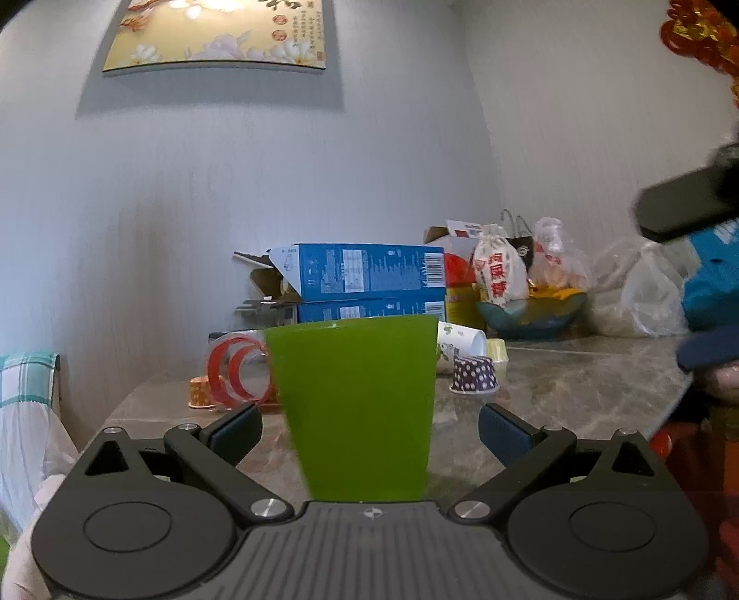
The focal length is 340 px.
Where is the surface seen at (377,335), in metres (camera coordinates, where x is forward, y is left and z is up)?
(0.113, -0.003, -0.003)

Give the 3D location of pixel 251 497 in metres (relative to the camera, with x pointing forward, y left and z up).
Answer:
(0.062, 0.024, -0.035)

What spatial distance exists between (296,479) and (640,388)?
28.2cm

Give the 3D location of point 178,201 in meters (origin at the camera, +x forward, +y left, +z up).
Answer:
(0.681, 0.445, 0.292)

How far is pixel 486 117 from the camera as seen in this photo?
1130 mm

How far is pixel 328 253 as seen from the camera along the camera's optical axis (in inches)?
22.86

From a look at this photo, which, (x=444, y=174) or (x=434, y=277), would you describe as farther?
(x=444, y=174)

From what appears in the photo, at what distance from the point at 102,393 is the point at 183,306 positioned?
0.946 feet

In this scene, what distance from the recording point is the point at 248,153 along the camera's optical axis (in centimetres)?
75.2

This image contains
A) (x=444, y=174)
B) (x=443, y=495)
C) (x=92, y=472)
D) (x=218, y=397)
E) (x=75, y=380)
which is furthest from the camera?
(x=444, y=174)

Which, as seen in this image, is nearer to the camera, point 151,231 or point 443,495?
point 443,495

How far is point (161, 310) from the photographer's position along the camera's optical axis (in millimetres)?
672

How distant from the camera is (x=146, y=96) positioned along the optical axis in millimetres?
607

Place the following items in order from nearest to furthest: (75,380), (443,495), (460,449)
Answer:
(443,495)
(460,449)
(75,380)

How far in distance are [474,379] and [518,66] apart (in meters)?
1.293

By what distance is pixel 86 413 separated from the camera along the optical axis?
0.575 metres

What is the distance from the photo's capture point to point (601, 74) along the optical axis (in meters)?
0.665

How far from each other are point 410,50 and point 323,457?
1.407 meters

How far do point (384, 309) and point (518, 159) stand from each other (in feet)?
2.822

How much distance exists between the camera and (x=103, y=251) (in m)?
0.599

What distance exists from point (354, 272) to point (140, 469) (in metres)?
0.558

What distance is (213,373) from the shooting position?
1.001 feet
